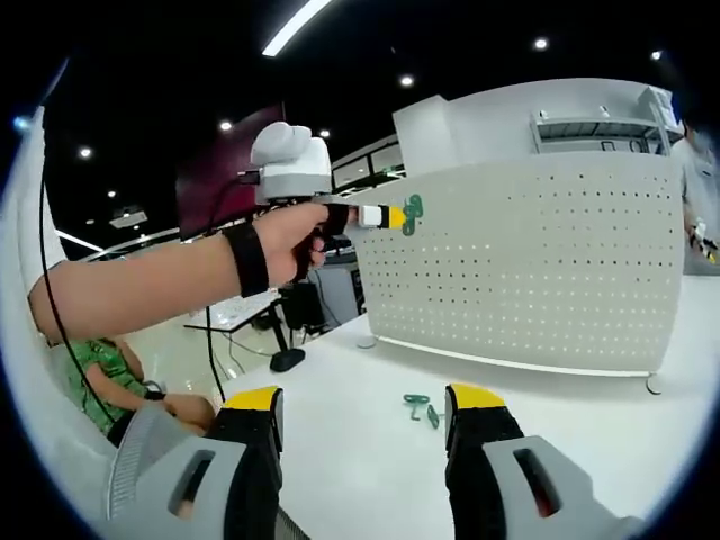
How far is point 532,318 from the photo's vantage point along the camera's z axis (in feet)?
1.076

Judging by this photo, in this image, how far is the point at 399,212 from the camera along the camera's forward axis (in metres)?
0.285

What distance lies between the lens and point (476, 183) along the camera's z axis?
0.341 meters

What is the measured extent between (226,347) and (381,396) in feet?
9.513

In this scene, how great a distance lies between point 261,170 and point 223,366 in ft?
8.476

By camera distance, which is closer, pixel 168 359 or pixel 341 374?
pixel 341 374

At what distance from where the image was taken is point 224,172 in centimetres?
66.5

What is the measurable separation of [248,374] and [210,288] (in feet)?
1.531

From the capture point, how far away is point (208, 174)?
2.242 feet

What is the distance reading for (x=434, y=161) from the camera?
244.6 centimetres

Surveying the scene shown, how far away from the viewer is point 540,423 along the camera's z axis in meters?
0.219

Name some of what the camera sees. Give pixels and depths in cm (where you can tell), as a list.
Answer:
- white table [585,428]
- held hook [413,212]: 44.2 cm

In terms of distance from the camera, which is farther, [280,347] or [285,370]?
[280,347]

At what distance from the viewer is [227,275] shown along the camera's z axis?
0.511 ft

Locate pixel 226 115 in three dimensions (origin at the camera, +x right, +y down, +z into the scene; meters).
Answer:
(-1.789, -2.129, 2.170)

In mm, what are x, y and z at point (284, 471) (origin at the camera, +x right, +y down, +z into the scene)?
(-110, 268, 234)

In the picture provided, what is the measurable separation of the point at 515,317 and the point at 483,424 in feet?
1.190

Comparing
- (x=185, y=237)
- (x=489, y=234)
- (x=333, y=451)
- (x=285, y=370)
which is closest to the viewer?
(x=333, y=451)
